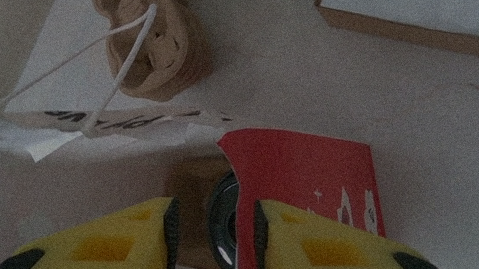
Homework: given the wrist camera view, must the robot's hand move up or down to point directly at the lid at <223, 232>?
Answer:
down
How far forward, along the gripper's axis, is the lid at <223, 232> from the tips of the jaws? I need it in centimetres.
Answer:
10.2 cm
